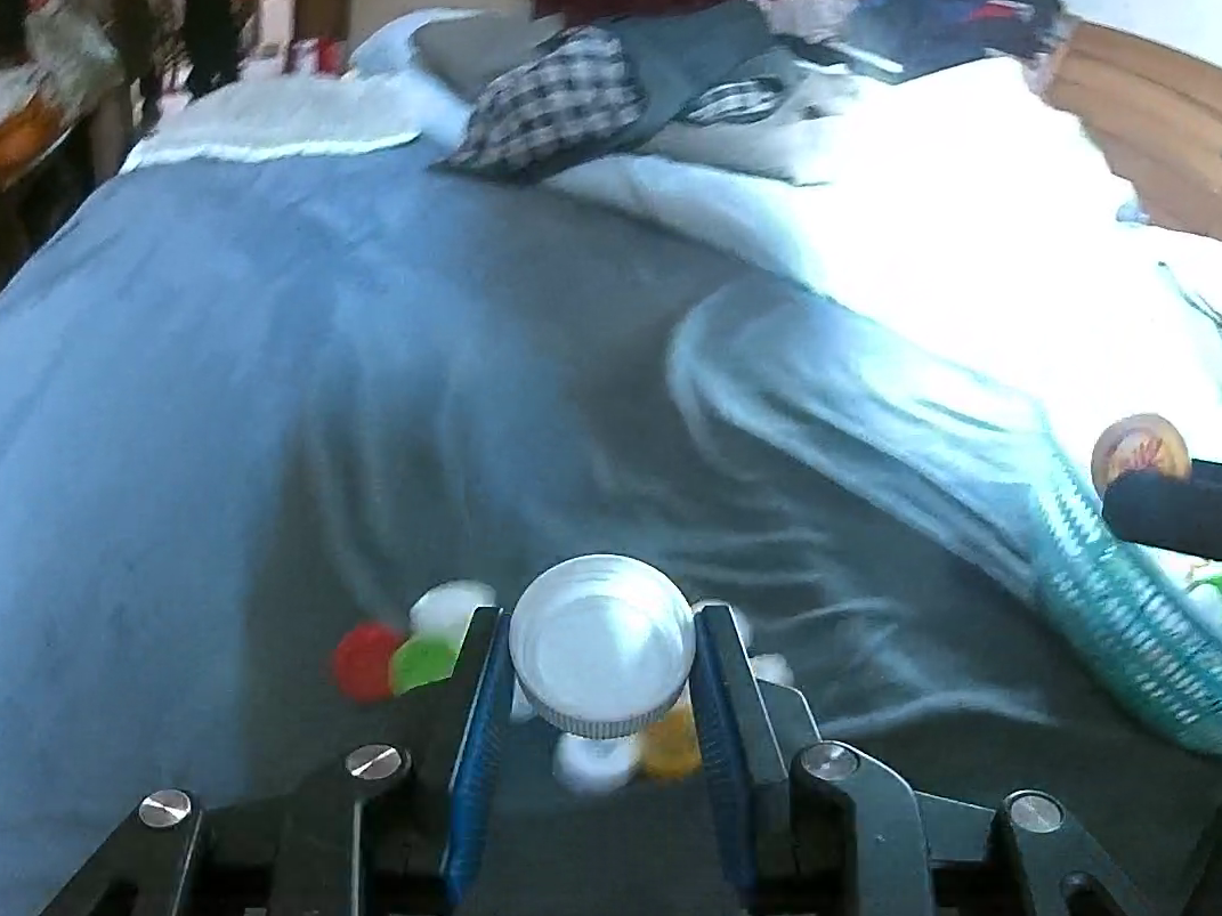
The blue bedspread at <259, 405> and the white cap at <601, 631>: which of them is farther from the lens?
Looks like the blue bedspread.

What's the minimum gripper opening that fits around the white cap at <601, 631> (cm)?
It's about 3 centimeters across.

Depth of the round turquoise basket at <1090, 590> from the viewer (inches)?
The round turquoise basket at <1090, 590> sits about 12 inches away.

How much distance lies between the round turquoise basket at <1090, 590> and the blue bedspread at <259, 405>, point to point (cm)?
approx 49 centimeters

